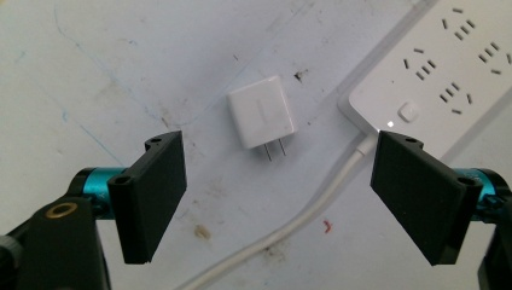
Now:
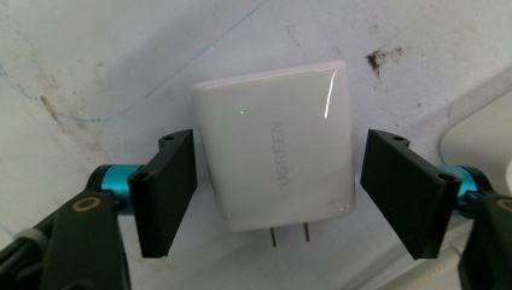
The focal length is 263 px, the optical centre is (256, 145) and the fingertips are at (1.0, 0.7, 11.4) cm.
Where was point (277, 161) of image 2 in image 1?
[261, 114]
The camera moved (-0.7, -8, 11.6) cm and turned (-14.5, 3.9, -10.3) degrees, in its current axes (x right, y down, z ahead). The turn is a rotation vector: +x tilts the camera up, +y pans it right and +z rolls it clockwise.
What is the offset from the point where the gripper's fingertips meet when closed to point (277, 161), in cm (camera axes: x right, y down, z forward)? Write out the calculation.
Same point in image 1: (261, 114)
Lens distortion: small
Without the rotation = (261, 114) rotated by (14.5, -3.9, 10.3) degrees = (255, 43)
Disparity in y = 43 - 161 = -118 px
Pixels from centre = 43 - 145 = -102 px
Depth = (focal length * move down - pixels from centre * move ahead) / disparity = (263 * (-8) - (-102) * 11.6) / (-118) = (-2104 - (-1183.2)) / (-118) = -920.8 / (-118) = 7.8 cm
Right of the camera = (x - centre x) * depth / focal length = (277 - 256) * 7.8 / 263 = 0.6 cm
Down from the camera = (y - centre y) * depth / focal length = (161 - 145) * 7.8 / 263 = 0.5 cm
From the fingertips = (right, down, depth) - fingertips = (0.6, 0.5, 7.8) - (1.0, 0.7, 11.4) = (-0.4, -0.2, -3.6) cm
Would closing now pinch that exact spot? maybe
